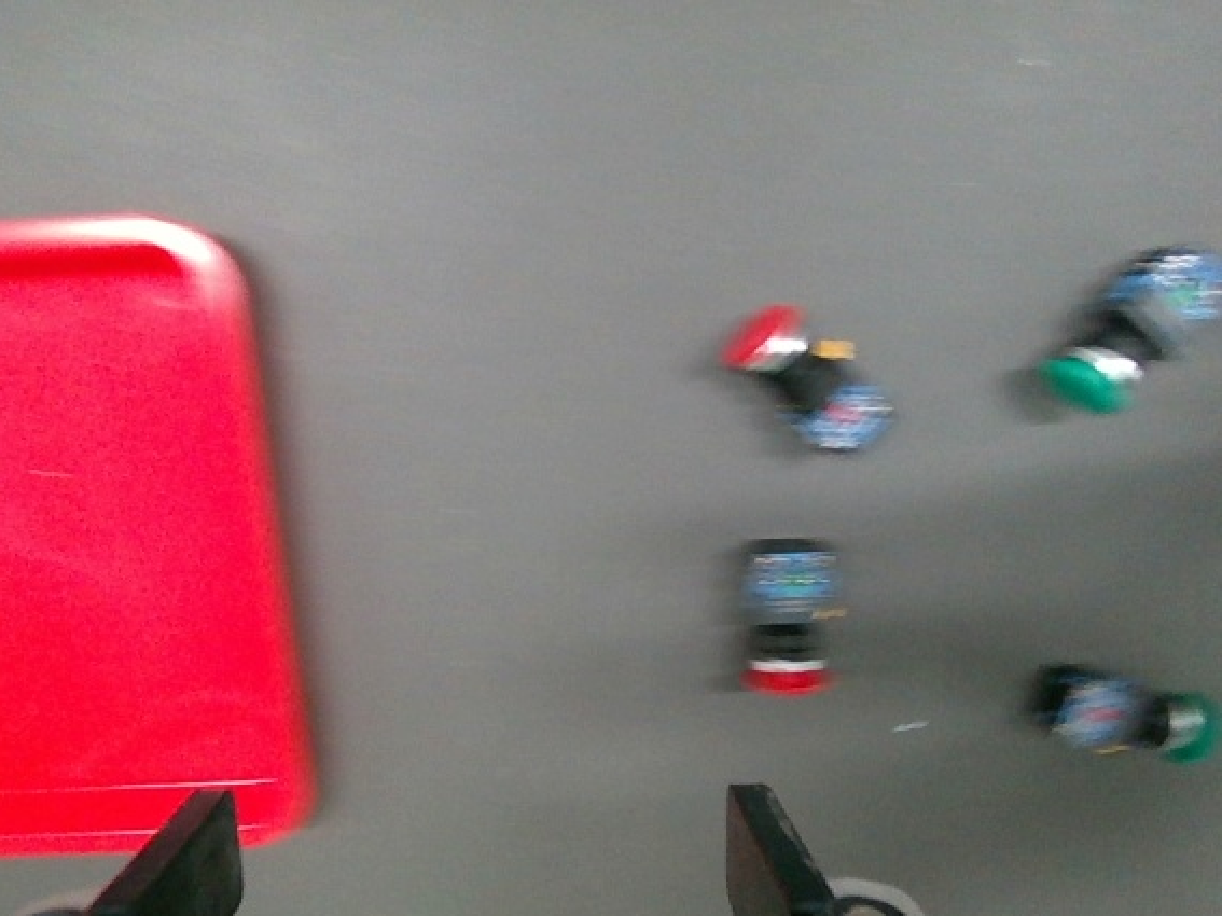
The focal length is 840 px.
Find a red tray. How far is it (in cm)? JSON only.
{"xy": [61, 520], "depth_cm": 44.3}
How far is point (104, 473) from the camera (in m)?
0.44
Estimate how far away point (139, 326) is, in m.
0.42
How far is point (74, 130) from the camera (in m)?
0.40
